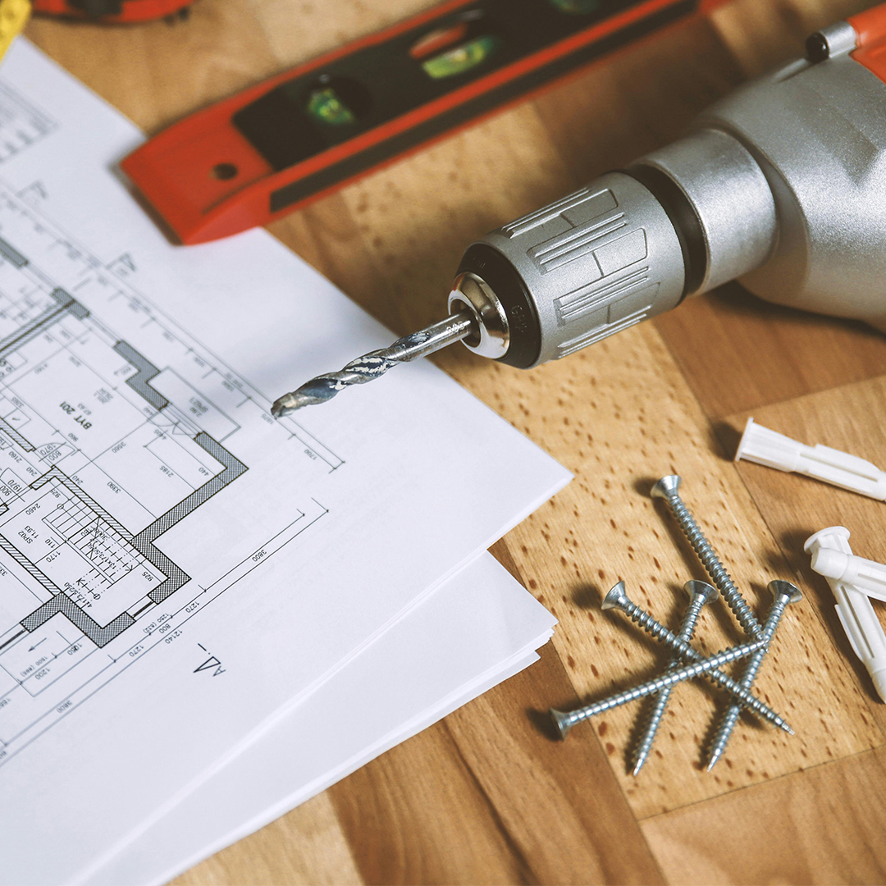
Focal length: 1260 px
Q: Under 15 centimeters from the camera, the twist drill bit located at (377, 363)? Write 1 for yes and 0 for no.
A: 0
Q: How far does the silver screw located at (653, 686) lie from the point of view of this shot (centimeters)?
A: 29.4 centimeters
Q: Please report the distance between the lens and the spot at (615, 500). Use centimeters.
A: 32.2 centimeters
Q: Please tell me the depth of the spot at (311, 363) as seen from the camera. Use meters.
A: 0.335 meters
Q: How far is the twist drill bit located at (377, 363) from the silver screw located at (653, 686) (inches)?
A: 3.9 inches
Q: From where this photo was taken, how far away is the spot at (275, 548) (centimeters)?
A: 30.8 centimeters
